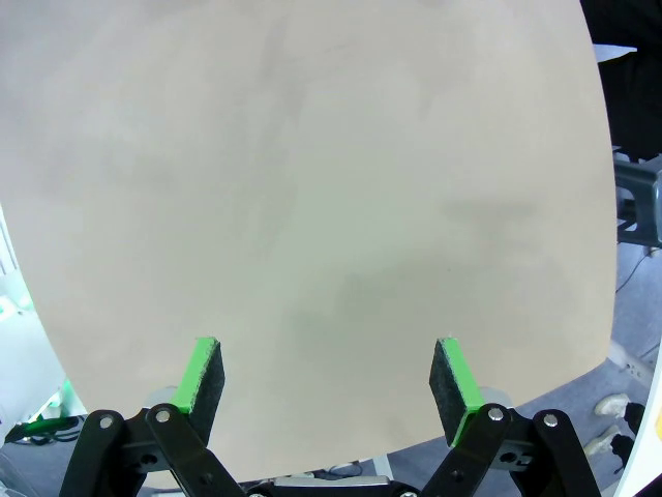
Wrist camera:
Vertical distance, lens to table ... 11.2 inches
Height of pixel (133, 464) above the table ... 8.5 inches
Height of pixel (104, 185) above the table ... 0.0 inches
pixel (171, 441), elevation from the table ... 8.6 inches
